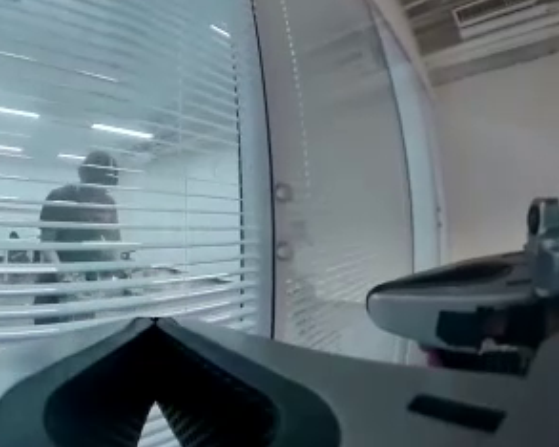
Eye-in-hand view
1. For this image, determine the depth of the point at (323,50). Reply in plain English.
Relative to the camera, the point at (323,50) sits at a depth of 73.3 cm.
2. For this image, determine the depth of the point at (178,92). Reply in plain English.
Relative to the camera, the point at (178,92) sits at a depth of 34.2 cm.
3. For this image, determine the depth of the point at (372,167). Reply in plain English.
Relative to the camera, the point at (372,167) sits at a depth of 92.4 cm.
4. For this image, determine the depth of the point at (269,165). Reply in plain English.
Relative to the camera, the point at (269,165) sits at a depth of 49.0 cm.
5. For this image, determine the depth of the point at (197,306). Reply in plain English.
Relative to the camera, the point at (197,306) sits at a depth of 36.5 cm.
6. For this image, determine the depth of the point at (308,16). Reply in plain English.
Relative to the camera, the point at (308,16) sits at a depth of 69.3 cm.
